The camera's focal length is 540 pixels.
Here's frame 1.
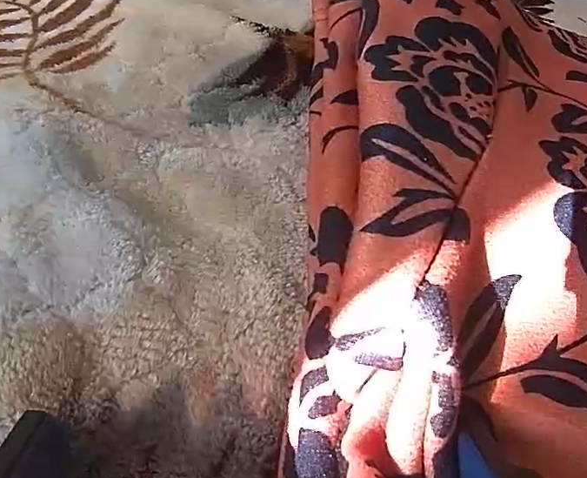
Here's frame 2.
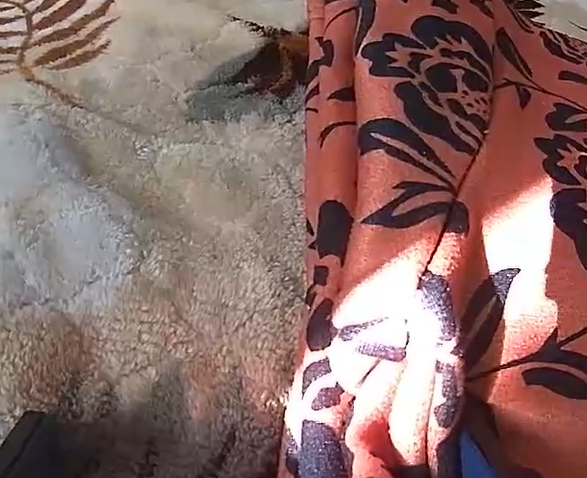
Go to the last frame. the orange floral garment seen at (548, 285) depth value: 12.1 centimeters
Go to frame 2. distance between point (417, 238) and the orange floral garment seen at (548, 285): 3.9 centimeters
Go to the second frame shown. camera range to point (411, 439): 8.9 centimeters
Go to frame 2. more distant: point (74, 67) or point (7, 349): point (74, 67)
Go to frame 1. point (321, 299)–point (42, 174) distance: 9.5 centimeters
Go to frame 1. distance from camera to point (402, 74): 14.7 centimeters
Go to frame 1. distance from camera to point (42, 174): 15.0 centimeters
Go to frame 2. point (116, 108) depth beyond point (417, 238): 7.0 centimeters
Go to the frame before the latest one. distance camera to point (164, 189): 16.3 centimeters
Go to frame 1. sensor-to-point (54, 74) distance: 19.4 centimeters
